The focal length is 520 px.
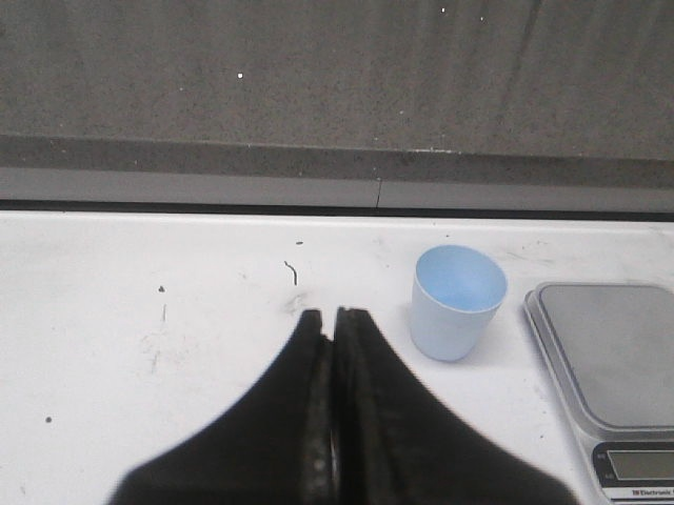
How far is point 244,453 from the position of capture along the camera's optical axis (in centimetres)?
6.1

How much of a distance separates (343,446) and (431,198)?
20.58 inches

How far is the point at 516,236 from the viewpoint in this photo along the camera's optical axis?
1.937 feet

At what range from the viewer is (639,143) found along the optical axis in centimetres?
57.6

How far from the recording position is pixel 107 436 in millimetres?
386

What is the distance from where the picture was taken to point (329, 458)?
0.228ft

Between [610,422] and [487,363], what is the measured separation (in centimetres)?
10.5

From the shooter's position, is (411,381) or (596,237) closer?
(411,381)

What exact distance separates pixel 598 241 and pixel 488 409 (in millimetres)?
276

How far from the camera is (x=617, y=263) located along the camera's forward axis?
1.862 ft

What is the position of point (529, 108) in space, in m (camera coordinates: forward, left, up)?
(0.621, -0.229, 0.144)

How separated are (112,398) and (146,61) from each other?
41.5cm

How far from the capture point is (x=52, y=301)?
474 millimetres

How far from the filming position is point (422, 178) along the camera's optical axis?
1.839 ft

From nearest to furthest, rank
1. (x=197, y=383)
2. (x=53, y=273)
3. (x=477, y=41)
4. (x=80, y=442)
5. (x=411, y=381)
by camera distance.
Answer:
(x=411, y=381), (x=80, y=442), (x=197, y=383), (x=53, y=273), (x=477, y=41)

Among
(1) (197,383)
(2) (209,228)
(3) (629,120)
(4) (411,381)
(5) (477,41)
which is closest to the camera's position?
(4) (411,381)

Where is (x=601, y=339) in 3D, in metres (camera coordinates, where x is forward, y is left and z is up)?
(0.438, -0.222, -0.093)

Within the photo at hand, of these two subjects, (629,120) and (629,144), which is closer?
(629,144)

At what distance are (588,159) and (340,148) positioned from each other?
0.263 meters

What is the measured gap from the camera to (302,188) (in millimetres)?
572

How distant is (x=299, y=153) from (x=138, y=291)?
0.678ft

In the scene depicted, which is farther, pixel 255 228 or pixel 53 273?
pixel 255 228

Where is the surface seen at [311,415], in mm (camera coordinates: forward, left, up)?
(74, 4, -26)
